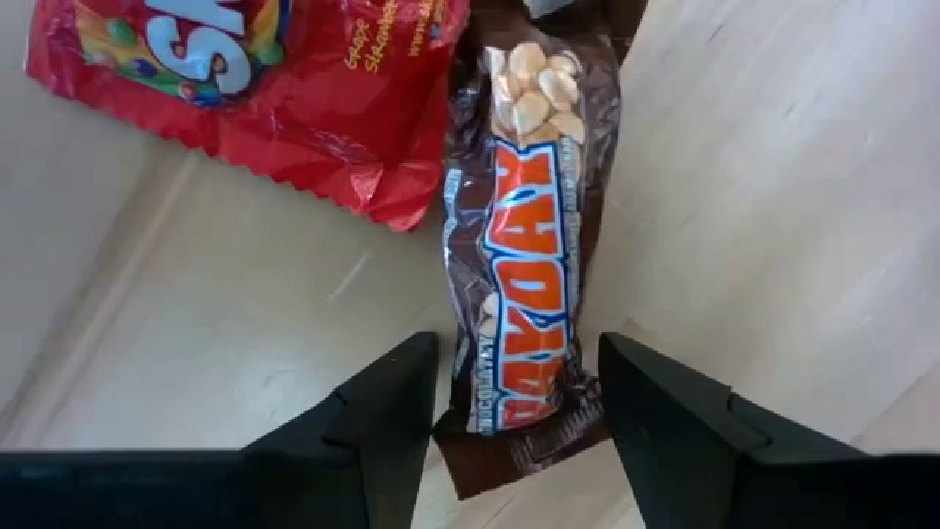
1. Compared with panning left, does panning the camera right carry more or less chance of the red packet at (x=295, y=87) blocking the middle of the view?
less
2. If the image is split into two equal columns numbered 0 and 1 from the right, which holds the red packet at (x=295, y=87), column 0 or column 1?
column 1
